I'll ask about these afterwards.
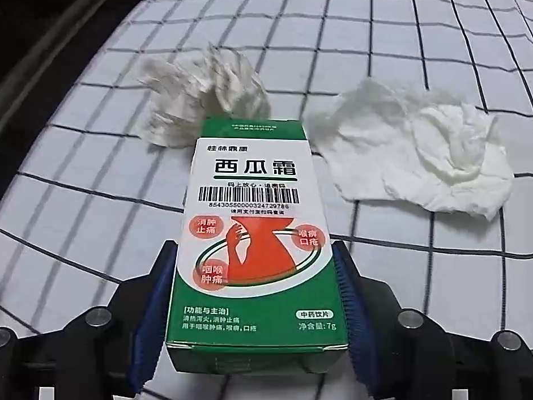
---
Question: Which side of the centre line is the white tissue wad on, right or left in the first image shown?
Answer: Right

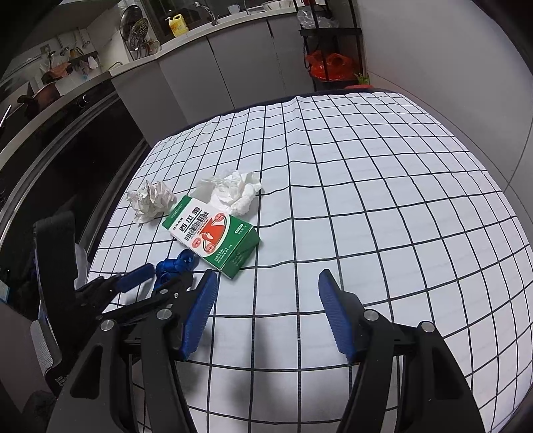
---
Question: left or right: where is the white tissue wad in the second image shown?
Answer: Left

